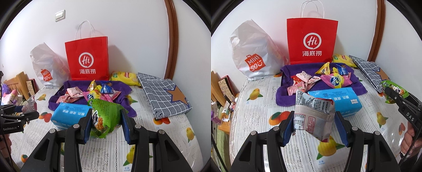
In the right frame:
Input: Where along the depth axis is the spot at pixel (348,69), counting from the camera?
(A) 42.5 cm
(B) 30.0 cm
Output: (A) 42.5 cm
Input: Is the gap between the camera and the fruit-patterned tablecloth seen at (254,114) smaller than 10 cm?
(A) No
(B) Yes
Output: (A) No
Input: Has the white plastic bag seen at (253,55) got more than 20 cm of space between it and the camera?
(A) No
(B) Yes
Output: (B) Yes
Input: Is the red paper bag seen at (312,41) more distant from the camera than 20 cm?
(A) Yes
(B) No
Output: (A) Yes
